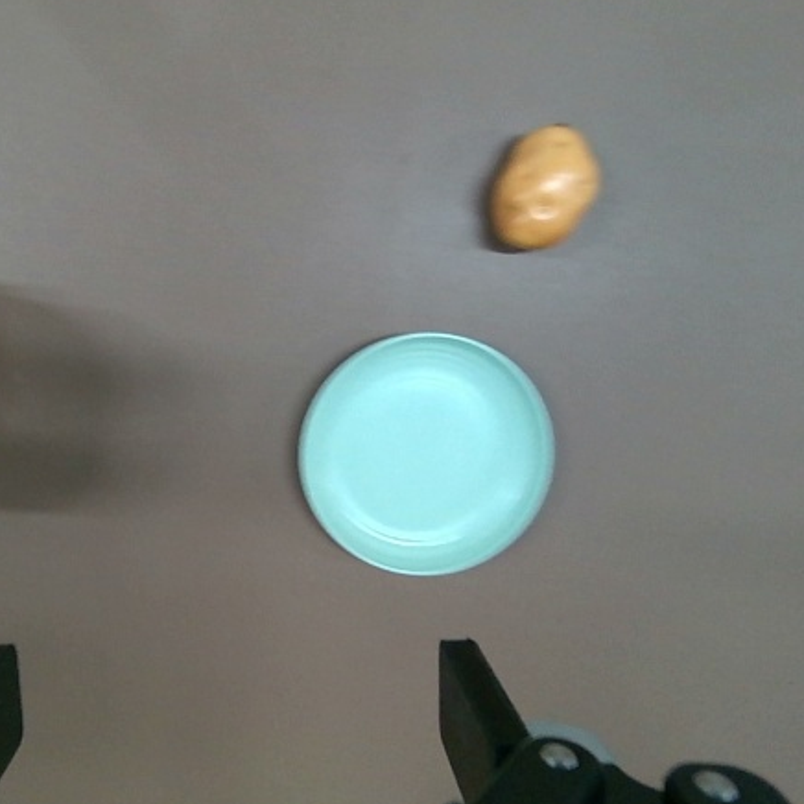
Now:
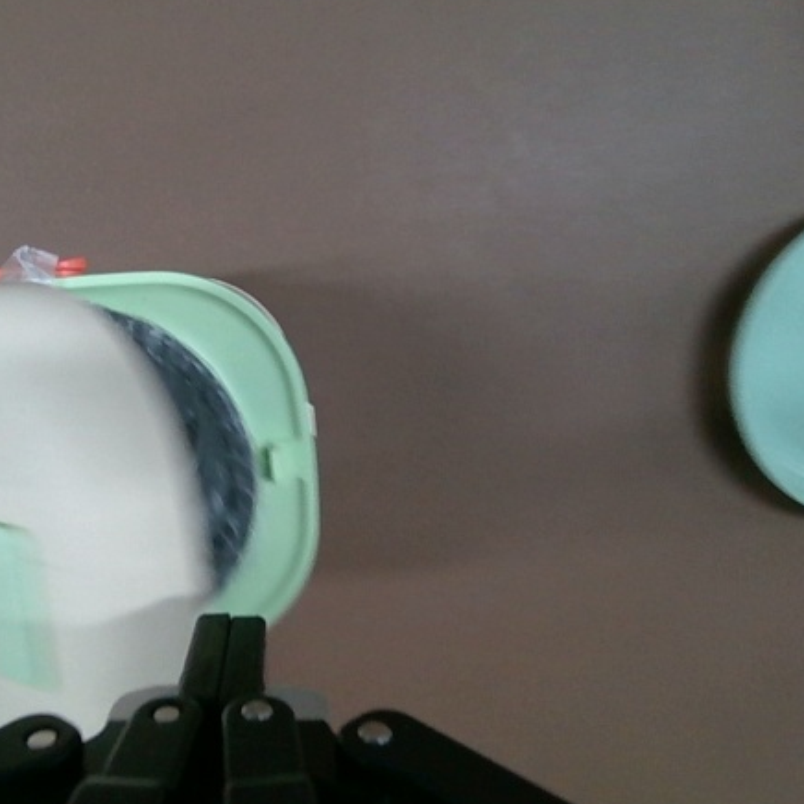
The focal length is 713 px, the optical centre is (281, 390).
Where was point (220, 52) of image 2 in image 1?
out of view
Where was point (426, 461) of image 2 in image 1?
[83, 453]
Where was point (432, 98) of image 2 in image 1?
[129, 193]
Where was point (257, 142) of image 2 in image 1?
[0, 195]
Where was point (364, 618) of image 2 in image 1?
[19, 561]
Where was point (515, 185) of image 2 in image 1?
[179, 267]
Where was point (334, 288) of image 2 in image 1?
[37, 312]
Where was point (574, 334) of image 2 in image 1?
[205, 385]
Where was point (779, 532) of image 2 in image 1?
[336, 565]
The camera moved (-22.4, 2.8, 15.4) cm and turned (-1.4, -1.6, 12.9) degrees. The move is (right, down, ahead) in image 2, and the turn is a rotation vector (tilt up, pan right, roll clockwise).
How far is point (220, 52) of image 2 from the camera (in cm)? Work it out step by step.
Match in image 1: out of view, so can't triangulate
Depth ≈ 40.4 cm
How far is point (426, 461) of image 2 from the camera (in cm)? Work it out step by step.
Match in image 1: (83, 453)
Lens distortion: small
With the camera's turn undone = (83, 453) rotated by (1.4, 1.6, -12.9) degrees = (121, 475)
Disparity in x = 121 - 426 = -305 px
Pixels from centre = 121 - 281 = -160 px
Depth = (focal length · move right - pixels from centre · move ahead) / disparity = (713 · (-22.4) - (-160) · 15.4) / (-305) = (-15971.2 - (-2464)) / (-305) = -13507.2 / (-305) = 44.3 cm
